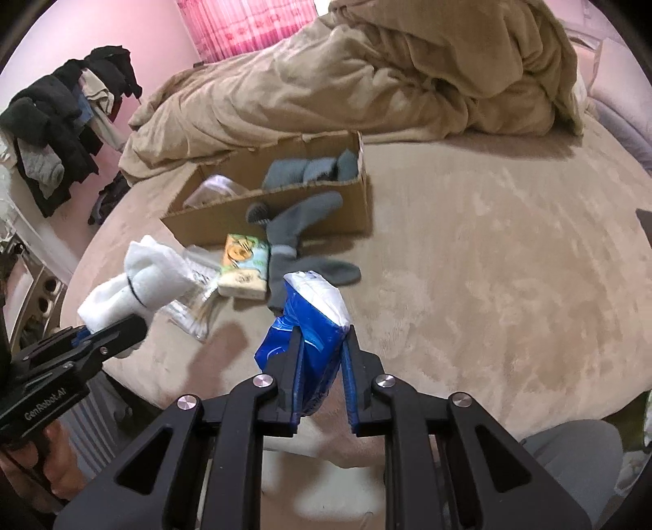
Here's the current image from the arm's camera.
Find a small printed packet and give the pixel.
x=245, y=268
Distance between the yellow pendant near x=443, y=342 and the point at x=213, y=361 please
This photo doesn't show any yellow pendant.
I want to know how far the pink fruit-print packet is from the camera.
I don't see any pink fruit-print packet in this image.
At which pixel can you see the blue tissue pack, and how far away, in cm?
x=313, y=325, 10.7 cm
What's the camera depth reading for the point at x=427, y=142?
roughly 36.9 cm
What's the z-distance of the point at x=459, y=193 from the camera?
roughly 27.6 cm
